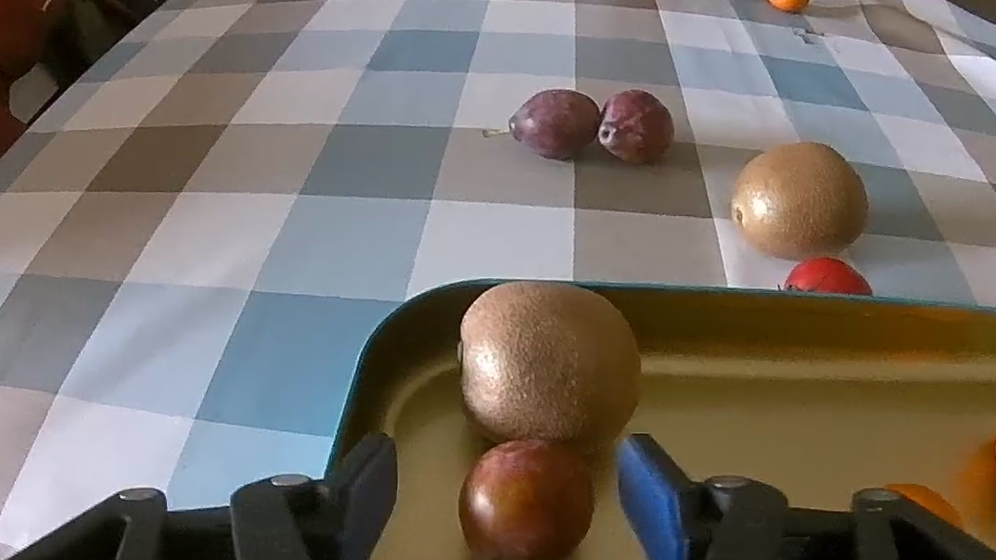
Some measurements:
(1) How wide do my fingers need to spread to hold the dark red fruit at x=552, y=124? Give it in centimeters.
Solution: 4 cm
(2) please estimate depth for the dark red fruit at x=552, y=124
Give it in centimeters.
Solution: 32 cm
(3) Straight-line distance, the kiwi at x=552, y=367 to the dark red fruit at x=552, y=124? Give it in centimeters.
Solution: 16 cm
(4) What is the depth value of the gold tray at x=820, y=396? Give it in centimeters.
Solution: 23 cm
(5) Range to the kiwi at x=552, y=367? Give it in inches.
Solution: 8 in
